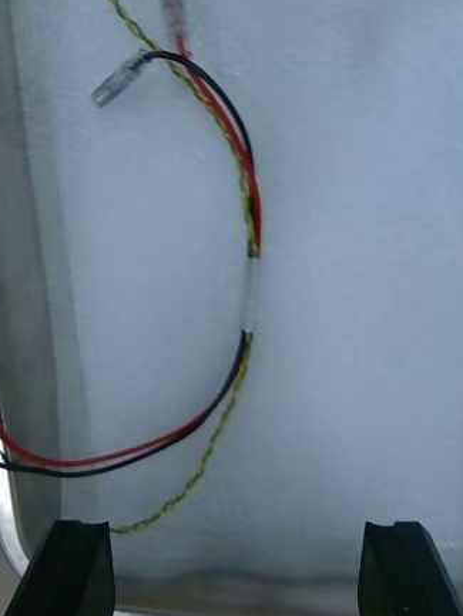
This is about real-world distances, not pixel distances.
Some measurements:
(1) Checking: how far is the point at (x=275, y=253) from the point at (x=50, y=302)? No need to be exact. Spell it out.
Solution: Eighty millimetres
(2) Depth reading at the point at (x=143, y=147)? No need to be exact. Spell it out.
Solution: One hundred seventy-one millimetres
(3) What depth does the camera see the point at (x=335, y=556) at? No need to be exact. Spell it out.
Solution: One hundred ninety-nine millimetres
